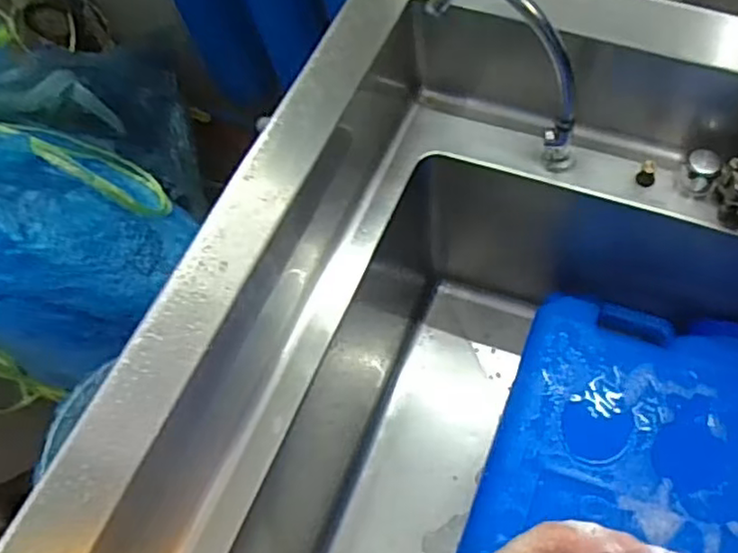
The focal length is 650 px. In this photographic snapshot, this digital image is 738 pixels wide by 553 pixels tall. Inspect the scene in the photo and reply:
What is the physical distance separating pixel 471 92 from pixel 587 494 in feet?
1.585

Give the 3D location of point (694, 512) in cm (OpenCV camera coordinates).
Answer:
(34.1, 24.9, 63.1)

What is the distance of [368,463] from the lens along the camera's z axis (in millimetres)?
877

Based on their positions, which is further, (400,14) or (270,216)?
(400,14)

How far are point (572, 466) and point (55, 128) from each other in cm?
74.7

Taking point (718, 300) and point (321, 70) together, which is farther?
point (718, 300)

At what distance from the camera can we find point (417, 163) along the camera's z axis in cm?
74.7

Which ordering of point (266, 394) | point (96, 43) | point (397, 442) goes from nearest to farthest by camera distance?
1. point (266, 394)
2. point (397, 442)
3. point (96, 43)

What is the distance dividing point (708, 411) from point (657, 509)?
129mm

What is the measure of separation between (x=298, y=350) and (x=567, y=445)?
0.310 meters

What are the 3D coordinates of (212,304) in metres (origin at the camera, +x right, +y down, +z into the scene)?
(-0.113, 0.022, 0.525)

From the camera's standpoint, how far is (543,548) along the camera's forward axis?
0.251 meters

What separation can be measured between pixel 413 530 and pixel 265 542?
0.179 meters

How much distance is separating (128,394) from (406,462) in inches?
18.66

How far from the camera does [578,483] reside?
0.674m

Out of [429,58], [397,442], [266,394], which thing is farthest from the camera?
[397,442]

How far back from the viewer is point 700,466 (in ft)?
2.141

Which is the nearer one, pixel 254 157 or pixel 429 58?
pixel 254 157

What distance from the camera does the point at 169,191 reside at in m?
0.999

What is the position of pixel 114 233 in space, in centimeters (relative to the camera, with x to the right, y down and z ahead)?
(-29.0, -4.9, 84.4)

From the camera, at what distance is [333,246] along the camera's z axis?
693 millimetres

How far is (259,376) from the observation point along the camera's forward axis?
63.9 cm

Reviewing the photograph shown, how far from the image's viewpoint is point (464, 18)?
2.419 ft
